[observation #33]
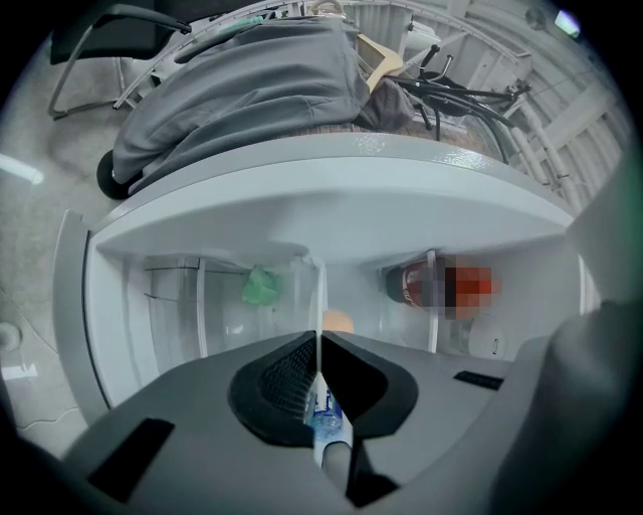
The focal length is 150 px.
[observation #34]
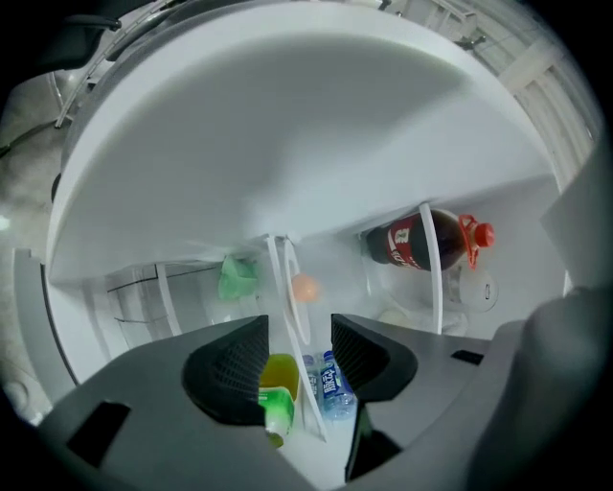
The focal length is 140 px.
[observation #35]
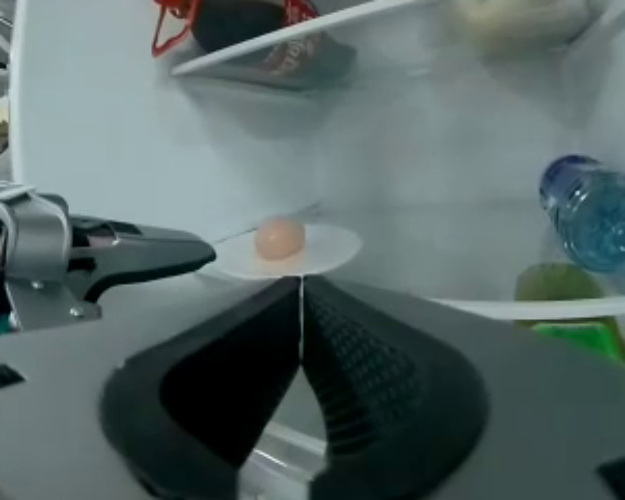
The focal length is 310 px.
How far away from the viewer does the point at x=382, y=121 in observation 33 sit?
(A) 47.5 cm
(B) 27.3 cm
(B)
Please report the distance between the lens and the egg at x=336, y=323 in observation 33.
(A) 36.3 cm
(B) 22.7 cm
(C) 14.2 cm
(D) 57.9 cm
(C)
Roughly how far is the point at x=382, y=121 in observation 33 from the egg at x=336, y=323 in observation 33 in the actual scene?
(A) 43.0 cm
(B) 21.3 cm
(A)
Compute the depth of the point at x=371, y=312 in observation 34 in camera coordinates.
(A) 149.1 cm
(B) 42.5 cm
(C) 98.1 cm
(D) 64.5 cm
(B)
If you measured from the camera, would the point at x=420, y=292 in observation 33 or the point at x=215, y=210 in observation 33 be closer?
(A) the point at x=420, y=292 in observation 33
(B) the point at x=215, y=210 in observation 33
(B)
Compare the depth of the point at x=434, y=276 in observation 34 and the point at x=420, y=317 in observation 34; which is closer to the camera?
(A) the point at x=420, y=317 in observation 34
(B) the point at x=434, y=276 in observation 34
(B)
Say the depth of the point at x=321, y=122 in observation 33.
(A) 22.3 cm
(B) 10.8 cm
(A)
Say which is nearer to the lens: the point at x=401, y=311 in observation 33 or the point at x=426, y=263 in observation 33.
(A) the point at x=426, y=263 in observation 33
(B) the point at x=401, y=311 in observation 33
(A)
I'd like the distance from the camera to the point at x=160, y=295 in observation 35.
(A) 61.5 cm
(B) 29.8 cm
(B)
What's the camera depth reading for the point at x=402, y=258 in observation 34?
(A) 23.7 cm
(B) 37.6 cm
(A)
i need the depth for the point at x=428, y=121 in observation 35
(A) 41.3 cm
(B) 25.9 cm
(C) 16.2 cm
(A)
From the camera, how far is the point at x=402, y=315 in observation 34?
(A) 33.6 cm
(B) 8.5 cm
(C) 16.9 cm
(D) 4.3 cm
(A)
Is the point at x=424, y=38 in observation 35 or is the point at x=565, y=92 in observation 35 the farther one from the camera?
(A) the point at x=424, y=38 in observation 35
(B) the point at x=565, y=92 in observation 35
(A)
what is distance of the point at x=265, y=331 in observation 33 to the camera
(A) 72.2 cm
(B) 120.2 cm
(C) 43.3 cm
(C)
